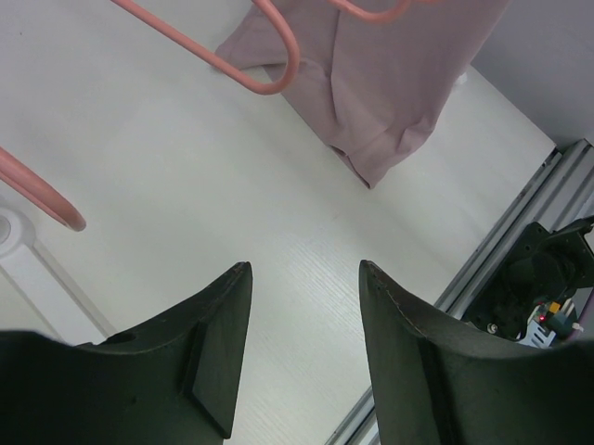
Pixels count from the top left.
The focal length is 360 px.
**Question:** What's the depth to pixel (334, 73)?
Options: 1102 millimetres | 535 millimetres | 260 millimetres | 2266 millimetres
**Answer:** 535 millimetres

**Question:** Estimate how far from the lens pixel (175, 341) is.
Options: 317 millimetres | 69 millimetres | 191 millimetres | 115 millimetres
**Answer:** 69 millimetres

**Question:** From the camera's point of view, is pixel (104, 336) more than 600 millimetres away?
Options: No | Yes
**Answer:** No

